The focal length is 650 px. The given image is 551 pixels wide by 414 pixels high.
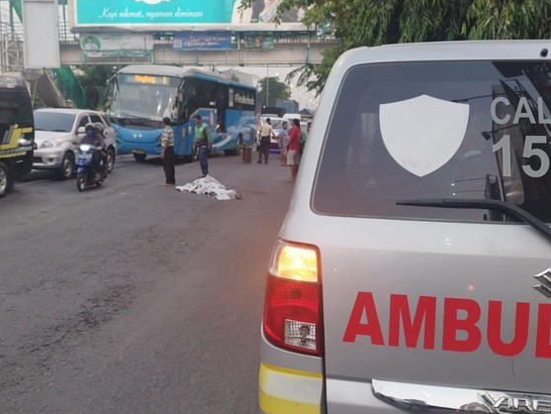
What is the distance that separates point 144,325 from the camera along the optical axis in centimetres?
524

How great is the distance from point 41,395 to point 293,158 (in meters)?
13.0

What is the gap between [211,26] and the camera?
3337 cm

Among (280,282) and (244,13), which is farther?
(244,13)

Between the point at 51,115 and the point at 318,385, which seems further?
the point at 51,115

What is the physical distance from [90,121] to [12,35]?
2511cm

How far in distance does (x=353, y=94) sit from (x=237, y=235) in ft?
23.8

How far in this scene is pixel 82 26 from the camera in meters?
33.7

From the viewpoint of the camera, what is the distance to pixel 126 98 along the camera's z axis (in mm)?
22012

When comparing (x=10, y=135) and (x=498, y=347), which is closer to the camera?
(x=498, y=347)

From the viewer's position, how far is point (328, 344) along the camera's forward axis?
78.5 inches

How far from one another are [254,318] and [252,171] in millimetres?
15131

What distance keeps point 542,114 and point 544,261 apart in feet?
1.71

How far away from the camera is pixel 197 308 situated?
5739 mm

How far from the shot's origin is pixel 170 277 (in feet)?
22.4

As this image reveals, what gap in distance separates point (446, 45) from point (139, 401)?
8.77ft

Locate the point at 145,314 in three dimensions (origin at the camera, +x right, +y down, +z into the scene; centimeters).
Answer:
(-110, 91, 555)

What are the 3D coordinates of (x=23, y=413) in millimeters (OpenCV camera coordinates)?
(-1407, 1151, 3664)

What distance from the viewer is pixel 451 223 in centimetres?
196

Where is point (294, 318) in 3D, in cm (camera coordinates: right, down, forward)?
(6, 35, 206)

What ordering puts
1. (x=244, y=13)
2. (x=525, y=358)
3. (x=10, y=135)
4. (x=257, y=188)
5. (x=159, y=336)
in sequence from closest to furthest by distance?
1. (x=525, y=358)
2. (x=159, y=336)
3. (x=10, y=135)
4. (x=257, y=188)
5. (x=244, y=13)

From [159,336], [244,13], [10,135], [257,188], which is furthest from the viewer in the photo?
[244,13]

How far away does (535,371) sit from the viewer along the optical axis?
1.88m
